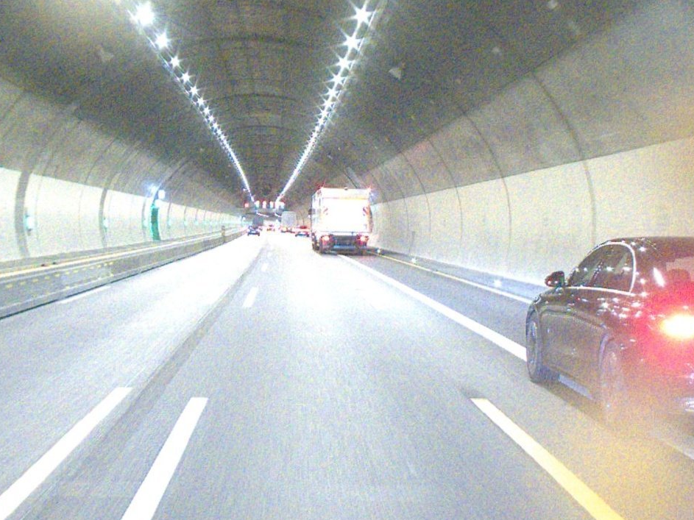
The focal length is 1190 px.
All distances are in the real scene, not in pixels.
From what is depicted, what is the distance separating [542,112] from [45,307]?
44.0 ft

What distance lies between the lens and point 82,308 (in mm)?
20988

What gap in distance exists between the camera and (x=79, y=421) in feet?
30.1

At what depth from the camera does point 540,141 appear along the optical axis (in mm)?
30709

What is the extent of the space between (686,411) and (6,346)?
9.50m

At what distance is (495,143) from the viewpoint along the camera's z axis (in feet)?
119

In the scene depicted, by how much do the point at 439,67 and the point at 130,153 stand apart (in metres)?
32.2

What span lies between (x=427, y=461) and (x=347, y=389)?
3335mm

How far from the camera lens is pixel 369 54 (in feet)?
133

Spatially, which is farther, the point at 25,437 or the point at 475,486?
the point at 25,437

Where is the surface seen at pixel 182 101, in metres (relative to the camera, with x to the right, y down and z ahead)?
(-8.27, -7.60, 59.26)

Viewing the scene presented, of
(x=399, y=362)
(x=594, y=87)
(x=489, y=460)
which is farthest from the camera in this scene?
(x=594, y=87)

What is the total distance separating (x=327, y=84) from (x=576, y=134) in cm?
2665

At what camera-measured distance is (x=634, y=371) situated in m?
8.88

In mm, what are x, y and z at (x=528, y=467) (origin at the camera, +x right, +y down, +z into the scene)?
(1182, 1283, 7797)

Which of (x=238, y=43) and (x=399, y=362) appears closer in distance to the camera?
(x=399, y=362)

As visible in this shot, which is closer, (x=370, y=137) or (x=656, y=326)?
(x=656, y=326)

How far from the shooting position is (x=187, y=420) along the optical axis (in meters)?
9.31

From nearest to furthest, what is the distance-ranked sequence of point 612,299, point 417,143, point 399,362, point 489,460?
point 489,460, point 612,299, point 399,362, point 417,143

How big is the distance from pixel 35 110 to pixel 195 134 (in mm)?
38227

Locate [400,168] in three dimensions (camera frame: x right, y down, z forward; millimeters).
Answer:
(2815, -4548, 62018)

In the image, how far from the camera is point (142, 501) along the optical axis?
6540 millimetres

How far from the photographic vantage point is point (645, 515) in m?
6.48
